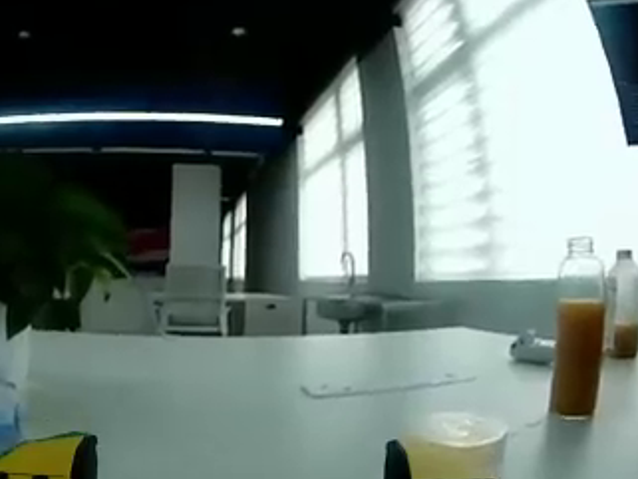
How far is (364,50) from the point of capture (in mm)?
3204

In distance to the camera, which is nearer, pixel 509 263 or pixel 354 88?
pixel 509 263

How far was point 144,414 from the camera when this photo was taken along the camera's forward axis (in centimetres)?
47.2

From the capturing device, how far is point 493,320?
182.7 cm

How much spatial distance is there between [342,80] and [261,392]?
11.602ft

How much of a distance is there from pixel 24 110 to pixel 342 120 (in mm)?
3146

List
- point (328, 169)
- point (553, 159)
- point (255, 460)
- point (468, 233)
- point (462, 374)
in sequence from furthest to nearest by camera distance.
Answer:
1. point (328, 169)
2. point (468, 233)
3. point (553, 159)
4. point (462, 374)
5. point (255, 460)

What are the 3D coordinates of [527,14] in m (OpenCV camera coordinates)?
(1.017, -1.015, 1.570)

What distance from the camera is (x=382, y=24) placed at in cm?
286.0

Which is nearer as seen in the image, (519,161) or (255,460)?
(255,460)

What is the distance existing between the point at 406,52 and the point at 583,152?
1.590 m

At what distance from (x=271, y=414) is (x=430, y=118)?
224.2 centimetres

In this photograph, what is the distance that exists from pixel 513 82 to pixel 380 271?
1622mm

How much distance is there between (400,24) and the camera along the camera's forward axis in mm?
2652

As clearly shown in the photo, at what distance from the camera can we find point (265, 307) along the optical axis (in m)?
3.174

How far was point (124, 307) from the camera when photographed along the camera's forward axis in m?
2.512

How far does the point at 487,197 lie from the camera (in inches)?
76.88

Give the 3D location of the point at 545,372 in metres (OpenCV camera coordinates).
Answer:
(0.421, 0.225, 0.654)

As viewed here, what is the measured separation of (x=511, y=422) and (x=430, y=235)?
2.034 m

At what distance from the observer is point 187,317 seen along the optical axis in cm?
308.1

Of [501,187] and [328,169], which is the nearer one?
[501,187]

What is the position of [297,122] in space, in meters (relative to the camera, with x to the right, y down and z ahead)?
(-0.217, -1.332, 4.672)

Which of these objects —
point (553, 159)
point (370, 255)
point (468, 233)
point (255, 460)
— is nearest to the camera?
point (255, 460)
